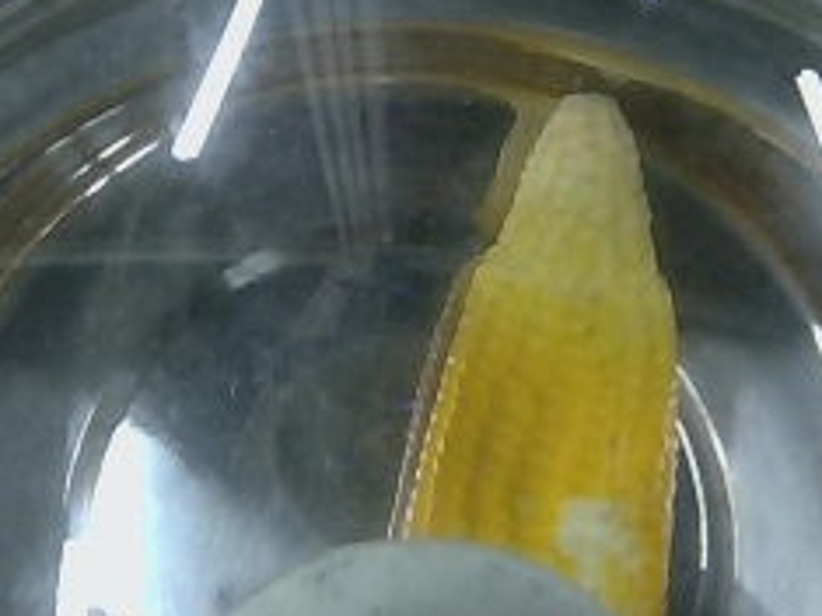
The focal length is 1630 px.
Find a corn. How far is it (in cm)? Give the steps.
Position in the image: (547, 428)
Edge pixels: (435, 361), (673, 377)
Span in pixels = sqrt((673 - 435)**2 + (377 - 361)**2) = 239 px
Actual span ~ 4.2 cm
Distance from the camera = focal length * actual span / span in pixels = 1630 * 4.2 / 239 = 28.6 cm
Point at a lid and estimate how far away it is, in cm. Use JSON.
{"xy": [120, 316], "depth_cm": 31.3}
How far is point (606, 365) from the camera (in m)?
0.279
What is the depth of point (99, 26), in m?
0.234
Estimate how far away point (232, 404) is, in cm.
32.7
